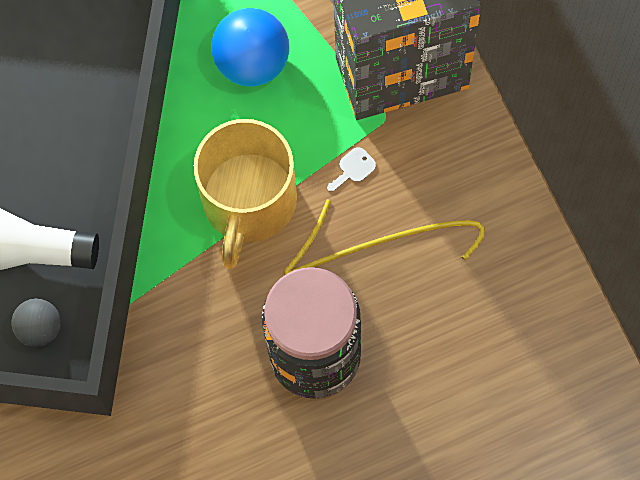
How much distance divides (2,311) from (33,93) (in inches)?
7.79

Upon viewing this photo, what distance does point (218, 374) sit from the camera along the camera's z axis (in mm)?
1410

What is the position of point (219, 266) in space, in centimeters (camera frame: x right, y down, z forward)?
(-8.5, 2.2, 143.9)

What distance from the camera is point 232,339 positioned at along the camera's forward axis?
4.656ft

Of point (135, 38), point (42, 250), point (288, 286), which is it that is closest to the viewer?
point (288, 286)

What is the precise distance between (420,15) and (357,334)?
0.253 m

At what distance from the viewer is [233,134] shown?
1.417 meters

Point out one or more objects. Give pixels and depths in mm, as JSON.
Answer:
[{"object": "box", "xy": [403, 50], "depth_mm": 1365}]

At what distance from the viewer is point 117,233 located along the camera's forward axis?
1370mm

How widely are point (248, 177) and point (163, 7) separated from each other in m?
0.160

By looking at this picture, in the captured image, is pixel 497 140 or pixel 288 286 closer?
pixel 288 286

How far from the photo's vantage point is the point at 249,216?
1.381 metres

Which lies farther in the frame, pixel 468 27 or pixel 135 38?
pixel 135 38

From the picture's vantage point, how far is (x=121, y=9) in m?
1.512

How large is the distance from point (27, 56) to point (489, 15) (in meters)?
0.765

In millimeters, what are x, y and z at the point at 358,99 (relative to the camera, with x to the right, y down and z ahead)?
(32, -118, 1433)

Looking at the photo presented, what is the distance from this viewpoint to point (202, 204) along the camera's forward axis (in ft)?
4.704

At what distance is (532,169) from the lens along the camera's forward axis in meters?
1.460
